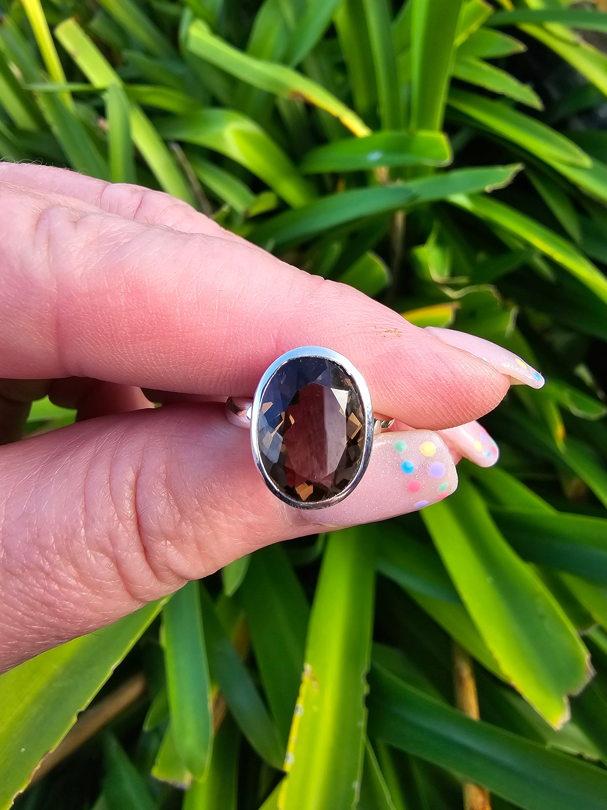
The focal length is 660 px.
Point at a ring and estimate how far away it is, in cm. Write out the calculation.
Pixel: (310, 427)
Opposite edges: (303, 346), (316, 508)
Size in the image = √((316 − 303)² + (508 − 346)²) = 163 px
Physical size ≈ 1.8 cm
Distance from the camera = focal length × physical size ÷ size in the image = 660 × 1.8 ÷ 163 = 7.3 cm
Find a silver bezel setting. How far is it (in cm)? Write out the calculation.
Pixel: (366, 415)
Opposite edges: (311, 508), (317, 346)
Size in the image = √((317 − 311)² + (508 − 346)²) = 162 px
Physical size ≈ 1.8 cm
Distance from the camera = focal length × physical size ÷ size in the image = 660 × 1.8 ÷ 162 = 7.3 cm
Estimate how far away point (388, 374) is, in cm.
8.2
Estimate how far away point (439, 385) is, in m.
0.082
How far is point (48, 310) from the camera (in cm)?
7.9
